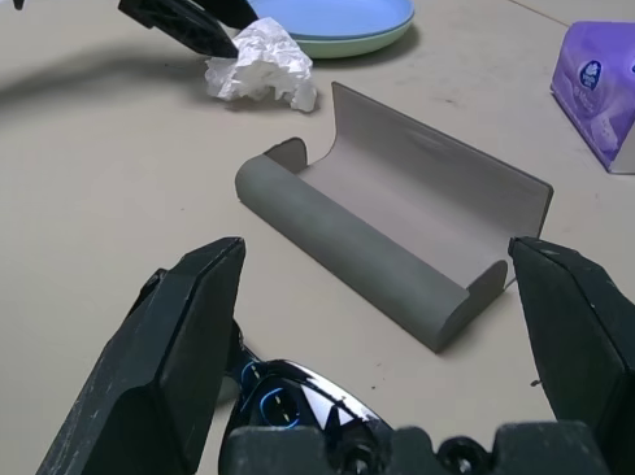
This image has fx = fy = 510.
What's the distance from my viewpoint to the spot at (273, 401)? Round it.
20 cm

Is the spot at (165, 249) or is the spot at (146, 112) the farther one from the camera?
the spot at (146, 112)

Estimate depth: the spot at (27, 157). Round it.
33 cm

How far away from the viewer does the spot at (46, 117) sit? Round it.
37 cm

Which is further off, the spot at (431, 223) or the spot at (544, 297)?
the spot at (431, 223)

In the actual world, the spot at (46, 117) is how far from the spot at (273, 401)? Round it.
29 cm

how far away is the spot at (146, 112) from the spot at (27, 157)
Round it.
9 cm

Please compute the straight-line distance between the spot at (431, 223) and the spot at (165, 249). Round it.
15 cm

